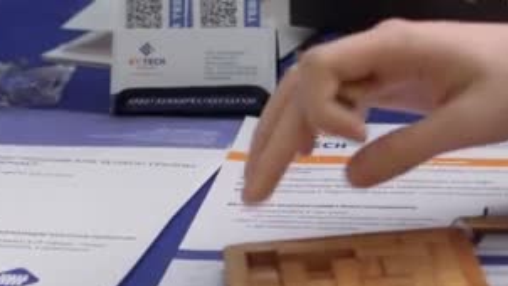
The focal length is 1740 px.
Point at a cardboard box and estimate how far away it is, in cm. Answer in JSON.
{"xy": [192, 71], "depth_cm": 101.2}
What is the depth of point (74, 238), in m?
0.85
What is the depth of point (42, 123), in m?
1.00
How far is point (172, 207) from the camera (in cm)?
88.3
